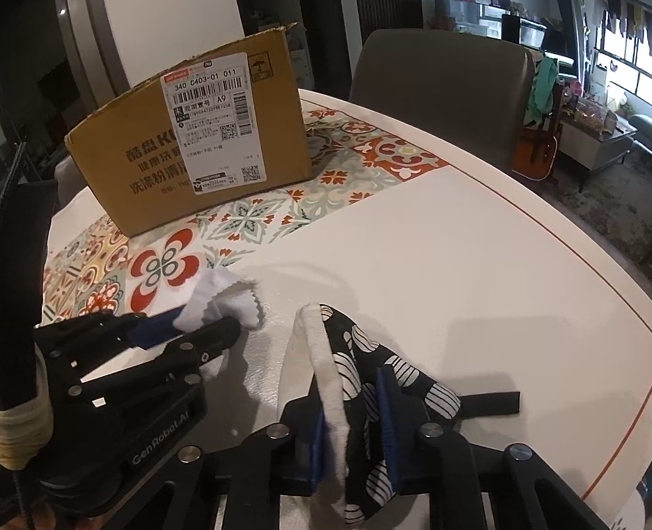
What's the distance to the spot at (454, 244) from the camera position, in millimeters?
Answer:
The camera is 194 mm from the spot at (454, 244).
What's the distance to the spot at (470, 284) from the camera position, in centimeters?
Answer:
The camera is 16.9 cm from the spot at (470, 284).
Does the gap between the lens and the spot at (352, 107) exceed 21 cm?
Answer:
yep
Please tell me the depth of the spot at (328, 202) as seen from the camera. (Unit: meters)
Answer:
0.248 m, roughly.
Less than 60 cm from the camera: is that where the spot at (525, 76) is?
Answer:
yep
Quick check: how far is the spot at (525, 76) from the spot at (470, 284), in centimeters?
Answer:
It comes to 28.7 cm.
